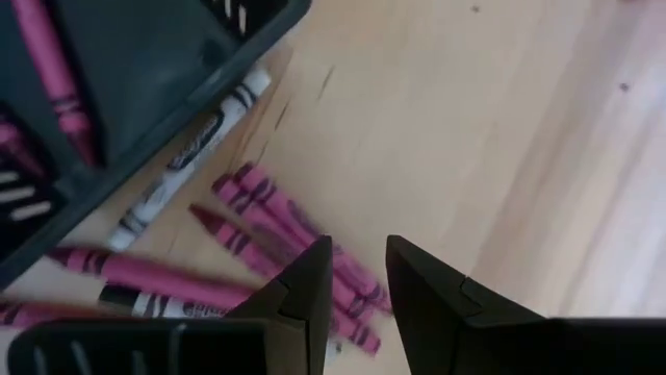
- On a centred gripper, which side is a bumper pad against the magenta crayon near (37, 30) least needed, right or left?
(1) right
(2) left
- 1
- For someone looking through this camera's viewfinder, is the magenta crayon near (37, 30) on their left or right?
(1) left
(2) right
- 1
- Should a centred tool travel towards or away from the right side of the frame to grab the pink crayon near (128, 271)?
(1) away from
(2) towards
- 1
